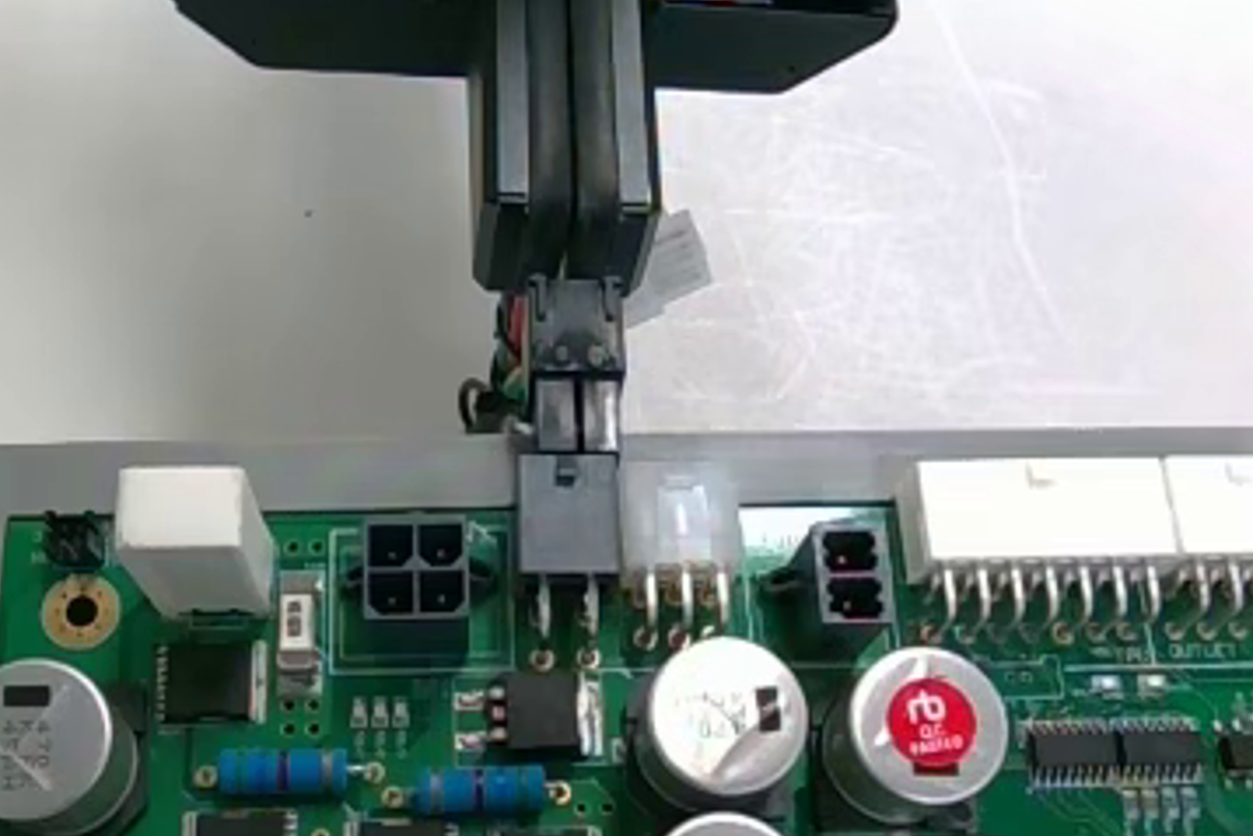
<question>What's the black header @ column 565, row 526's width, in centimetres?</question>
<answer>1.3 cm</answer>
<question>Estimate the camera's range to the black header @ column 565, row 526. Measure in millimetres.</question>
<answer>176 mm</answer>
